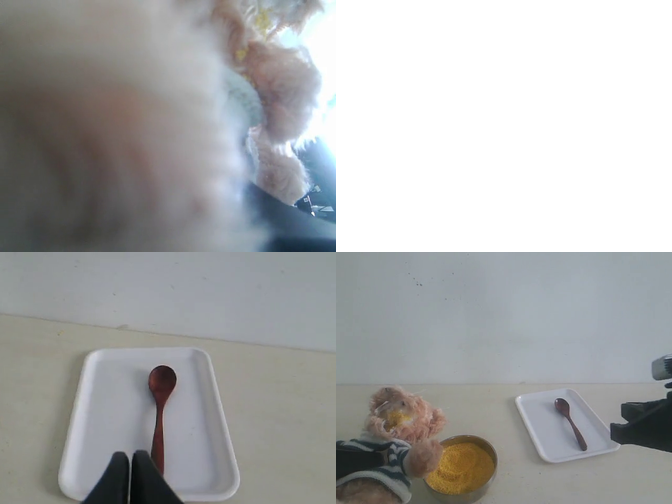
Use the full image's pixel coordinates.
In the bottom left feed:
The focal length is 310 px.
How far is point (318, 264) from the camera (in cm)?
40.6
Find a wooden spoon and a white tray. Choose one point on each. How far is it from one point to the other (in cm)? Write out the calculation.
Wooden spoon: pixel (158, 423), depth ≈ 40.3 cm
White tray: pixel (109, 428), depth ≈ 40.9 cm
Offset across the image ≈ 6.6 cm
Depth offset = 40.9 − 40.3 = 0.6 cm
Distance = √(offset across the image² + depth offset²) = √(6.6² + 0.6²) = 6.6 cm
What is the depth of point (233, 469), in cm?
34.7
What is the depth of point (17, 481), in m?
0.360
